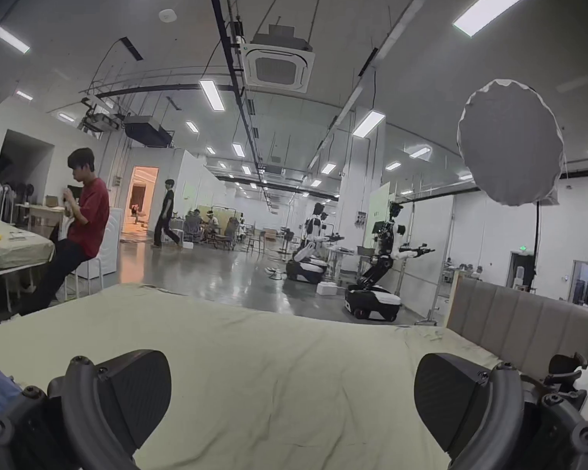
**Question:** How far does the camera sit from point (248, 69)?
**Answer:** 278.6 centimeters.

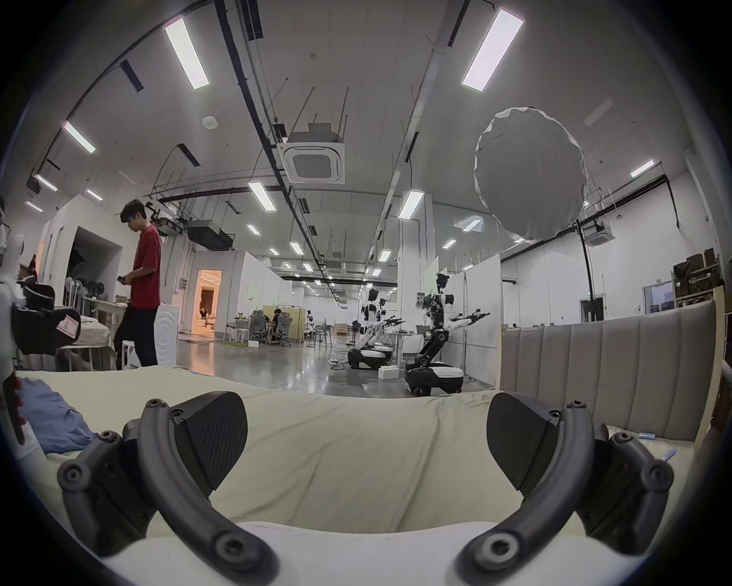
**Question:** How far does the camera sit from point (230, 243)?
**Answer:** 657.1 centimeters.

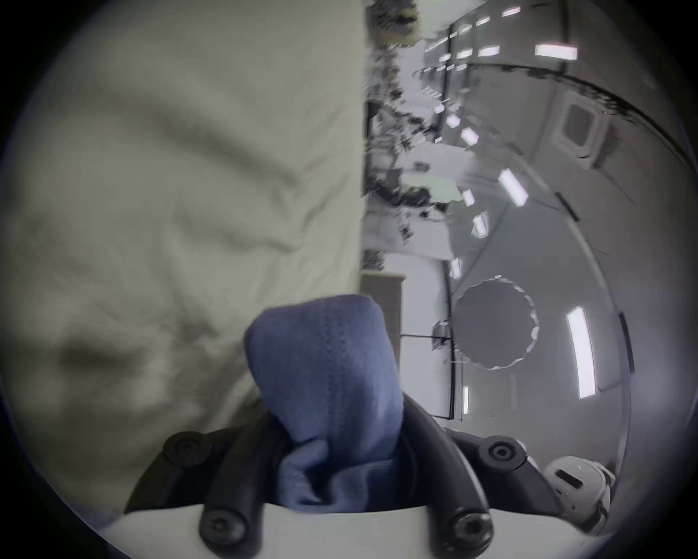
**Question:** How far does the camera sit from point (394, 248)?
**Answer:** 324.8 centimeters.

